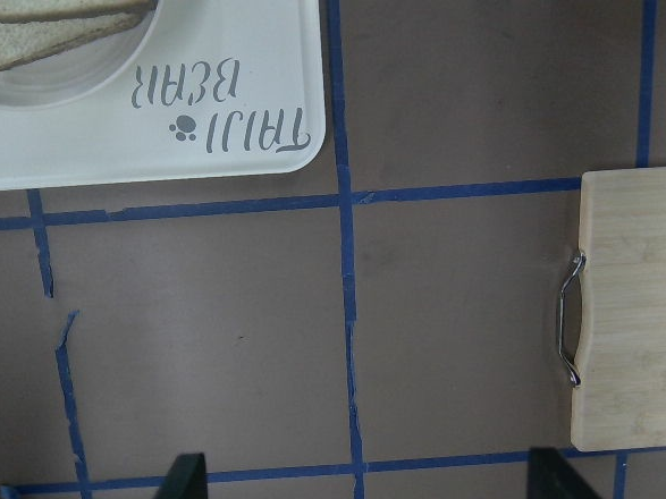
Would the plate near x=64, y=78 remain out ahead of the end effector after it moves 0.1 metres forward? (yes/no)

yes

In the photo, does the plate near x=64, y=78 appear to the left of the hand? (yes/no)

yes

